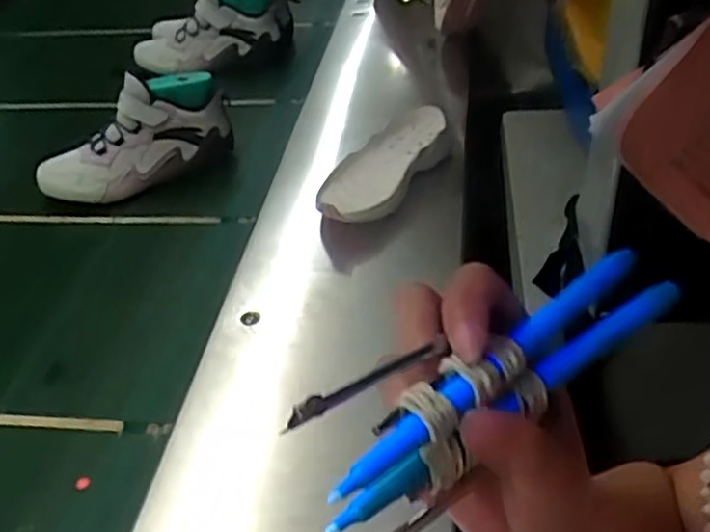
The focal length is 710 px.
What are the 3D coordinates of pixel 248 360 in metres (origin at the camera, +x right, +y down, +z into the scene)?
(-0.097, 0.086, 0.641)

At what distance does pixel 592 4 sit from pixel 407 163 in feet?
0.90

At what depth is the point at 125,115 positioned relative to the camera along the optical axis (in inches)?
32.81

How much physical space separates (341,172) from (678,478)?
1.576 feet

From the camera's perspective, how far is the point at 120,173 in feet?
2.85

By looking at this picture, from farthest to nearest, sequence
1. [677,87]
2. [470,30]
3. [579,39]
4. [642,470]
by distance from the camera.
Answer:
[470,30] → [579,39] → [677,87] → [642,470]

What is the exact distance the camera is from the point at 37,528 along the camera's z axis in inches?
22.20

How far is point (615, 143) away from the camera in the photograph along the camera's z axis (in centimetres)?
54.9

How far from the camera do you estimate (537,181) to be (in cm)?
90.7

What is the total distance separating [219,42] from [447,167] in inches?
17.81

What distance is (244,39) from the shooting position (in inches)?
42.41

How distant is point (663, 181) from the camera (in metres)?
0.52

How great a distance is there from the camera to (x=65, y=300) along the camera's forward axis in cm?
83.9

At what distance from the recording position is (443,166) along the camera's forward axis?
0.84 m

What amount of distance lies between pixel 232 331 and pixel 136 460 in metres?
0.14

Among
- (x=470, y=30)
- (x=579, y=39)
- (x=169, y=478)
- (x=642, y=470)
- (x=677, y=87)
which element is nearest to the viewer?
(x=642, y=470)

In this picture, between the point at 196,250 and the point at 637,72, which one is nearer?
the point at 637,72

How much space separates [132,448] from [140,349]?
276 millimetres

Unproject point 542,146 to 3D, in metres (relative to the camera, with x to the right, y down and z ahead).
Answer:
(0.245, -0.157, 0.921)

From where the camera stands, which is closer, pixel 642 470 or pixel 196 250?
pixel 642 470

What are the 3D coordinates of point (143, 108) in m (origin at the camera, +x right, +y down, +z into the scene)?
(-0.248, -0.185, 0.828)

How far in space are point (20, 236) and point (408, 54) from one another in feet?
2.20

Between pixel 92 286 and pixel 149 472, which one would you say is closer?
pixel 149 472
